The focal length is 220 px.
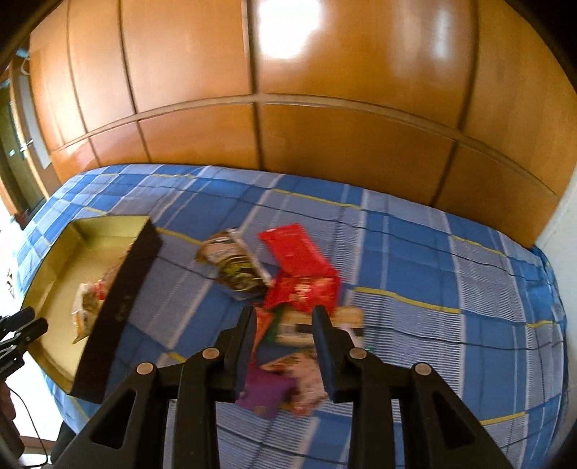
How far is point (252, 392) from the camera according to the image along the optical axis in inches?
6.34

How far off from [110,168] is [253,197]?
63.3cm

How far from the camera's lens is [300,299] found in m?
0.230

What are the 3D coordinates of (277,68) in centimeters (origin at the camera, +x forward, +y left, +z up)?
(29.6, 1.2, 32.8)

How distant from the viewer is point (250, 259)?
0.274m

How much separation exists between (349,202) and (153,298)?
34.3 cm

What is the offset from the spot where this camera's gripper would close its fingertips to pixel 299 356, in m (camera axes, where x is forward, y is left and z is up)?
(0.067, -0.013, -0.064)

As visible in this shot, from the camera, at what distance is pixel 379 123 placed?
12.62 inches

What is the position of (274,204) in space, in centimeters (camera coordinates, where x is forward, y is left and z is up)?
(37.0, 1.7, 8.1)

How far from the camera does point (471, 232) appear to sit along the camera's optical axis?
32.3 cm

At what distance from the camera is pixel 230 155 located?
1.546 feet

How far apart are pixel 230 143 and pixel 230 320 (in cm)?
38.9

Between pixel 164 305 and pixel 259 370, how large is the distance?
15.2cm

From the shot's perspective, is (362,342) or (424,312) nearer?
(362,342)

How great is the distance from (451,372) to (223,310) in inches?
11.45

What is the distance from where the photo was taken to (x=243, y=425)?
0.162m

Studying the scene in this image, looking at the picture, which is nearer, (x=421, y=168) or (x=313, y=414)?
(x=313, y=414)

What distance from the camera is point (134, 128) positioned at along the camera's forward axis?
18.46 inches

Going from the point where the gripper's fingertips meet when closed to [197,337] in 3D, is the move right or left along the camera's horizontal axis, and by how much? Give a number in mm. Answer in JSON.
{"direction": "left", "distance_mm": 100}

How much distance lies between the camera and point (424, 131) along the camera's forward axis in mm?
294

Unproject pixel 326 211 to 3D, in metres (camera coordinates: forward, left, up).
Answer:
(0.356, -0.069, 0.066)

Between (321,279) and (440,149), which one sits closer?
(321,279)

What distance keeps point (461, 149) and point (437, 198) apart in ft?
0.403

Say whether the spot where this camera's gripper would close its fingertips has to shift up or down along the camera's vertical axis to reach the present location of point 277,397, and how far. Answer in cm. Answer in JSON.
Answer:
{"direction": "down", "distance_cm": 9.1}

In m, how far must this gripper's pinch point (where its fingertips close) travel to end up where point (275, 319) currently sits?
0.111

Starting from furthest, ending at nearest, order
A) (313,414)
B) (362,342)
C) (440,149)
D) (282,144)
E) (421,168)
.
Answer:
(282,144) > (421,168) > (440,149) > (362,342) > (313,414)

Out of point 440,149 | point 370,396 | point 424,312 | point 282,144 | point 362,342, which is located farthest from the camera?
point 282,144
